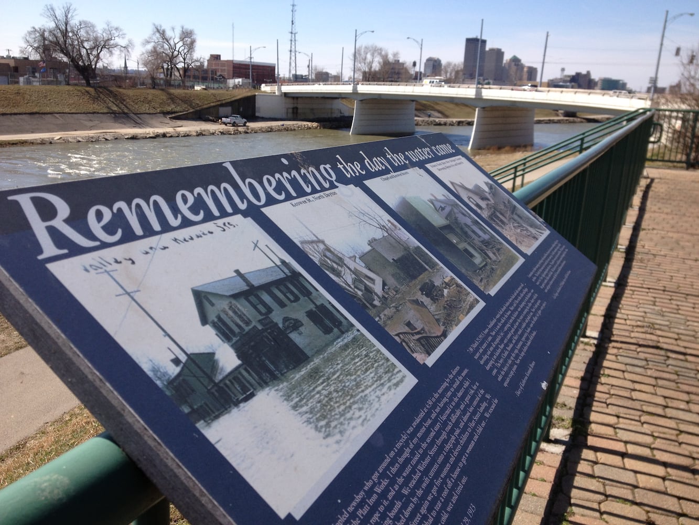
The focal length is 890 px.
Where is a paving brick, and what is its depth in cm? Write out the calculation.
Location: (658, 501)
Edge pixels: (635, 495), (681, 509)
Span in pixels = √((681 − 635)² + (509 − 495)²) = 48 px
Actual span ≈ 17.0 cm
Depth = focal length × actual span / span in pixels = 890 × 17.0 / 48 = 315.2 cm
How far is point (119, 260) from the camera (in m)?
1.503
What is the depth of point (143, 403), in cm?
138.4
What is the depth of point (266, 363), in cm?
154.2
